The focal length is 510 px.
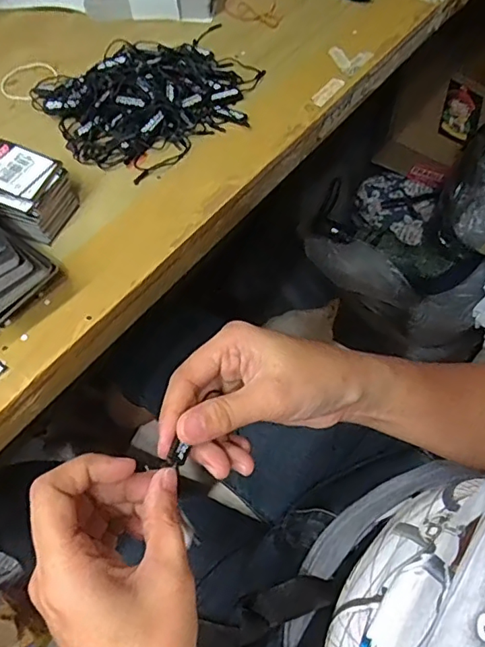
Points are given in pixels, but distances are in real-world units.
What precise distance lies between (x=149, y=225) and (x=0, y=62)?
0.784ft

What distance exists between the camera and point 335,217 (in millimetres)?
963

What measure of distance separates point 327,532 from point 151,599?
0.193 metres

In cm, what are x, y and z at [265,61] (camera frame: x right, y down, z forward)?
(2.1, -21.9, 43.8)

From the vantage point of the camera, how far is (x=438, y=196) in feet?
3.137

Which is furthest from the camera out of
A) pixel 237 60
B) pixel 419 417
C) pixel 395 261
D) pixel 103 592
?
pixel 395 261

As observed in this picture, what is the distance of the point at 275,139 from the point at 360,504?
0.282 m

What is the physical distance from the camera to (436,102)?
0.936m

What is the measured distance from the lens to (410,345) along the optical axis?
919 millimetres

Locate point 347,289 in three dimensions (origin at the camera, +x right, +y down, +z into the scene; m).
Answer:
(0.187, -0.057, 0.889)

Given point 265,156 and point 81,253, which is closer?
point 81,253

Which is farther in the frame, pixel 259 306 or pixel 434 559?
pixel 259 306

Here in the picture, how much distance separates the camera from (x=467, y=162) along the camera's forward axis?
81.6 cm

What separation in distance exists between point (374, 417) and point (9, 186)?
267 mm

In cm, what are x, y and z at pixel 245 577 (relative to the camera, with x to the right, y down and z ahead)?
(0.3, 20.1, 39.1)

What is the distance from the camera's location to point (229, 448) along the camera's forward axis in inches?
10.40

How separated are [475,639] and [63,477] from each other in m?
0.185

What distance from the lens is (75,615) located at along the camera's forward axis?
7.31 inches

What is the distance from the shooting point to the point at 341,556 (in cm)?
34.6

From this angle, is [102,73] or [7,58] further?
[7,58]

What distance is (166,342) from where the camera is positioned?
1.942 feet

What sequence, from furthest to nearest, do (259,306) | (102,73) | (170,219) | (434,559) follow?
1. (259,306)
2. (102,73)
3. (170,219)
4. (434,559)

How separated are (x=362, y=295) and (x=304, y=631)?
63.3 cm
